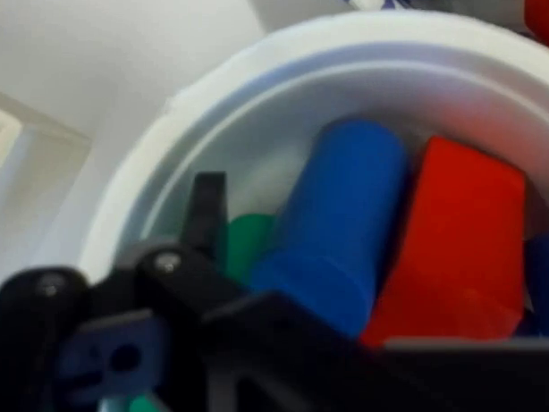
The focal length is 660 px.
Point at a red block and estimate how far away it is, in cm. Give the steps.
Position in the image: (461, 228)
Opposite edges: (397, 237), (523, 280)
Span in the image = √((523 − 397)² + (280 − 237)²) = 133 px
Physical span ≈ 3.0 cm
Distance from the camera = focal length × physical span ÷ span in the image = 660 × 3.0 ÷ 133 = 14.9 cm
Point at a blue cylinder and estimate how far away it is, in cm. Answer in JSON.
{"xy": [341, 202], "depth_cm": 15.7}
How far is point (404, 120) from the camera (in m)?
0.182
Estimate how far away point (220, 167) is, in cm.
16.9
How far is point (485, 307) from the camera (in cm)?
14.6
